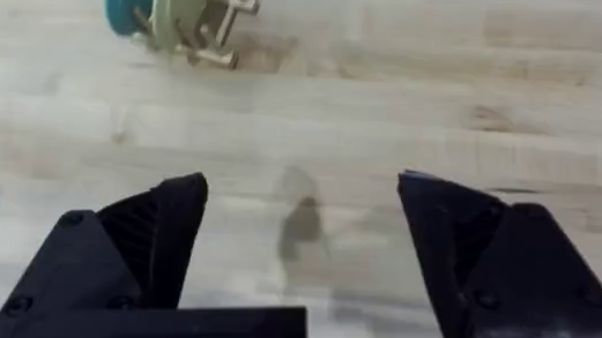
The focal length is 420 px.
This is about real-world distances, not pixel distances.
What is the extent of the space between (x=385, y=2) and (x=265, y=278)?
1.043 feet

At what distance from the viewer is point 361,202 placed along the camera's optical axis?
1.389ft

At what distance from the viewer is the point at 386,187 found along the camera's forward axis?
0.42 meters

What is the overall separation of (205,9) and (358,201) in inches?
10.45

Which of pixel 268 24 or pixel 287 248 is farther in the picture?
pixel 268 24

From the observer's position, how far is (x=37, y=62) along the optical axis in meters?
0.47

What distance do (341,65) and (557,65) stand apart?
0.22 m

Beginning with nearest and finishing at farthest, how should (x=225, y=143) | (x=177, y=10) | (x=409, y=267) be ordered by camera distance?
1. (x=177, y=10)
2. (x=409, y=267)
3. (x=225, y=143)

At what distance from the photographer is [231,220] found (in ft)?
1.41

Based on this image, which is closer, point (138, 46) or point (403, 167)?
point (403, 167)

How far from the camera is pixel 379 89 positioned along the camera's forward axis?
43.9 cm

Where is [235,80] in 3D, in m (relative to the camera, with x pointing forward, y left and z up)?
(0.453, 0.071, 0.096)

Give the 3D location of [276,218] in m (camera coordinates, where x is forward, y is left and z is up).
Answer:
(0.427, 0.024, -0.050)

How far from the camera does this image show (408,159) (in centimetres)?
42.6

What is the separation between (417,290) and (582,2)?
0.34 metres

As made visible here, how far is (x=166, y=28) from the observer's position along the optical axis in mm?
381

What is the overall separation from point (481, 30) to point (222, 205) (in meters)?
0.33

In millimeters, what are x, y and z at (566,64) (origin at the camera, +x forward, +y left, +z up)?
(428, -271, 108)

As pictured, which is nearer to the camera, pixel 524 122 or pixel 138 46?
pixel 524 122

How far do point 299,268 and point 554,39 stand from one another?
0.35 m

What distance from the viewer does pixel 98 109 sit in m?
0.46

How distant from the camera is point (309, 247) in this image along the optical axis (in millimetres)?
421

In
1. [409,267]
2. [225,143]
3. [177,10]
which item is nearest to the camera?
[177,10]
